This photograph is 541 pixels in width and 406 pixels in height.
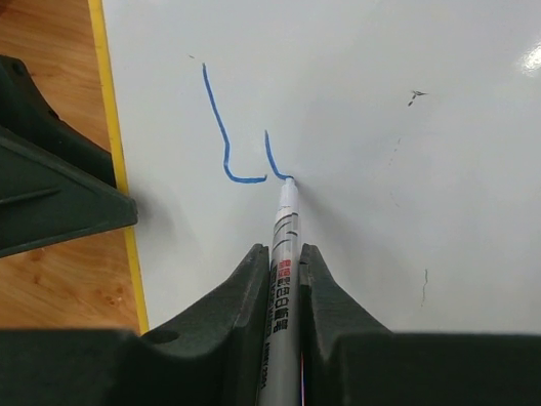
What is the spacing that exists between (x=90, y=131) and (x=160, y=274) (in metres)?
0.271

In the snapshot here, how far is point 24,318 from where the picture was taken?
381mm

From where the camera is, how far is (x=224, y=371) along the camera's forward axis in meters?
0.064

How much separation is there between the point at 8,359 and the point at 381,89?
15.9 cm

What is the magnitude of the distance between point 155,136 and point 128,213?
0.037m

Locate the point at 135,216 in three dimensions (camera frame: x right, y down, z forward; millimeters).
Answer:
(-62, 6, 208)

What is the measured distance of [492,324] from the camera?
0.202 m

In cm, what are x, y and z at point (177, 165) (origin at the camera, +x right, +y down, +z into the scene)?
(-4.2, -1.7, 20.7)

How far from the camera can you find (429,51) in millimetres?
158

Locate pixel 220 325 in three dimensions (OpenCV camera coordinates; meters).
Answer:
(-0.009, 0.023, 0.083)

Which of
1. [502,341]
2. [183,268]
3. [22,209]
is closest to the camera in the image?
[502,341]

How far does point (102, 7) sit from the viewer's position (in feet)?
0.595

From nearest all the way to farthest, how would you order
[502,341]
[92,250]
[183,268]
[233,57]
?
[502,341]
[233,57]
[183,268]
[92,250]

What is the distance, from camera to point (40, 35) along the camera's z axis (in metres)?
0.527

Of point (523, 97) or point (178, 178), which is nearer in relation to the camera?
point (523, 97)

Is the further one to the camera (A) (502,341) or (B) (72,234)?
(B) (72,234)

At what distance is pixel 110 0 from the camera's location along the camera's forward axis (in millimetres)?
179

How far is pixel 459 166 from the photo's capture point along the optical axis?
6.82 inches

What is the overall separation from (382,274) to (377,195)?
0.041 meters

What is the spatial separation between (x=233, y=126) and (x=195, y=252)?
0.071 meters

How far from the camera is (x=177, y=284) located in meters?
0.238

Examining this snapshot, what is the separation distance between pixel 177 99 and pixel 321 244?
91mm

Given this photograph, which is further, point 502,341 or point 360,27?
point 360,27
